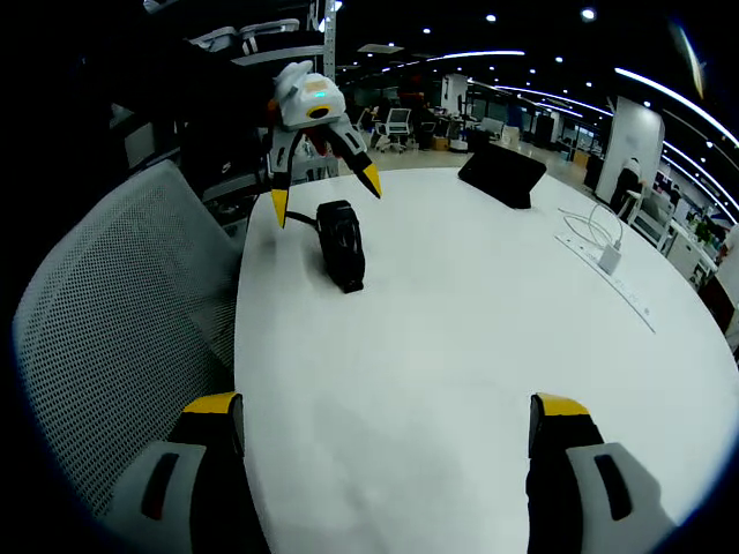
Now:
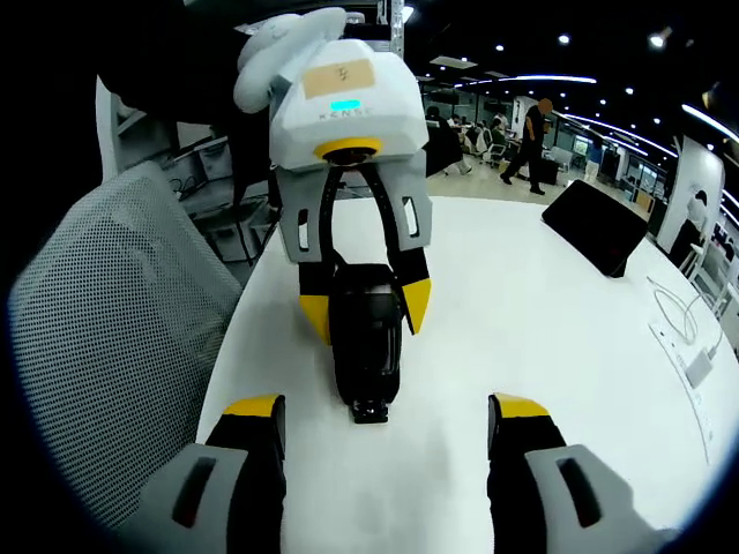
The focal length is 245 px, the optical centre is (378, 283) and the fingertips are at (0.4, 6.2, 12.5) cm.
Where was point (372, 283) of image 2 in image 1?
[337, 206]
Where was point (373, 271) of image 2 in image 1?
[340, 205]
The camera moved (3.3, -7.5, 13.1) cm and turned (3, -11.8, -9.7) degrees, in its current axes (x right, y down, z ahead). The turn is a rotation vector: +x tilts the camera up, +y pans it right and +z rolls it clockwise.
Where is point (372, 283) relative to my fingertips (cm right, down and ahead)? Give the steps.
Same point in image 1: (337, 206)
Lens distortion: too large to triangulate
Estimated depth ~ 15.0 cm
Right of the camera = (x - centre x) * depth / focal length = (372 - 378) * 15.0 / 245 = -0.4 cm
Down from the camera = (y - centre y) * depth / focal length = (283 - 283) * 15.0 / 245 = 0.0 cm
Offset = (right, down, depth) - fingertips = (-0.4, 0.0, 15.0) - (0.4, 6.2, 12.5) = (-0.8, -6.2, 2.5) cm
Would the fingertips close on that exact spot? no
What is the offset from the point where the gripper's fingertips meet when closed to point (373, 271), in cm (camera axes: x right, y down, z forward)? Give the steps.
Same point in image 1: (340, 205)
Lens distortion: too large to triangulate
Estimated depth ~ 15.7 cm
Right of the camera = (x - centre x) * depth / focal length = (373 - 378) * 15.7 / 245 = -0.3 cm
Down from the camera = (y - centre y) * depth / focal length = (271 - 283) * 15.7 / 245 = -0.8 cm
Offset = (right, down, depth) - fingertips = (-0.3, -0.8, 15.7) - (0.4, 6.2, 12.5) = (-0.7, -7.0, 3.2) cm
Would the fingertips close on that exact spot? no
